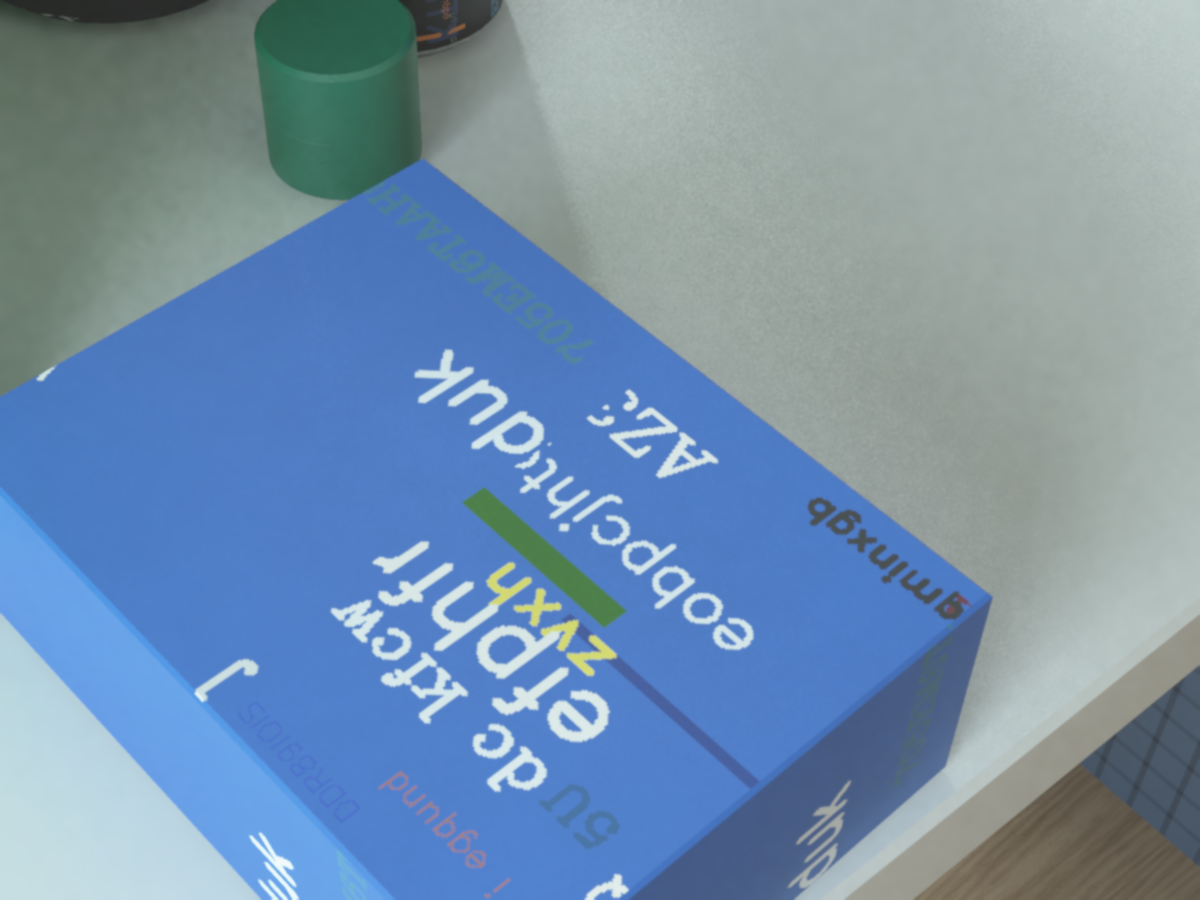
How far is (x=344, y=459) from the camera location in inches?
13.79

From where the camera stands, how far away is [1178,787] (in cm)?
108.2

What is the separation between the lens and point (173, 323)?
37.1cm

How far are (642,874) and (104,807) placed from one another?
0.12 meters

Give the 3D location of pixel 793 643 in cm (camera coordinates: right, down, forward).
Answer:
(3.1, 3.1, 32.7)

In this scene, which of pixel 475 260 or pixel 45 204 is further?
pixel 45 204

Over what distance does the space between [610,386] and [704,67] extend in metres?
0.17

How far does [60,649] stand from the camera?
0.37 m

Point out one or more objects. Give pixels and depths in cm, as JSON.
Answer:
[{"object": "cylinder", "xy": [339, 93], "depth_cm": 44.7}]

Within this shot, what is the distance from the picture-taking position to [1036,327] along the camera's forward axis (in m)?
0.45

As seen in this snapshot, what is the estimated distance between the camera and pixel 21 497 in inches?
13.50

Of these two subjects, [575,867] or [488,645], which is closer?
[575,867]

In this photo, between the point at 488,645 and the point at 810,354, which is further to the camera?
the point at 810,354

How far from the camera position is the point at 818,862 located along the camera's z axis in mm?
352

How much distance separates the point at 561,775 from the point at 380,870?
3.1cm

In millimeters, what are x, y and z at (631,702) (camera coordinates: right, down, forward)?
(5, 39, 319)

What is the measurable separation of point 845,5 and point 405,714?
27.7 cm

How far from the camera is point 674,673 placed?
32.3 cm
